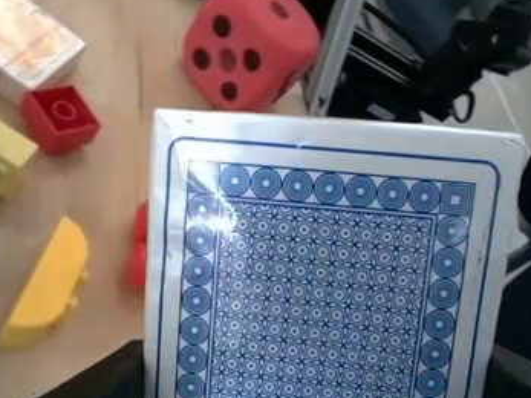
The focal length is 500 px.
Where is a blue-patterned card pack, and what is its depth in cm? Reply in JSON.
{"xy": [319, 311], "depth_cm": 9.2}
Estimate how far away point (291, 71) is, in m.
0.386
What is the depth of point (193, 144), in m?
0.089
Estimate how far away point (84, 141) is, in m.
0.304
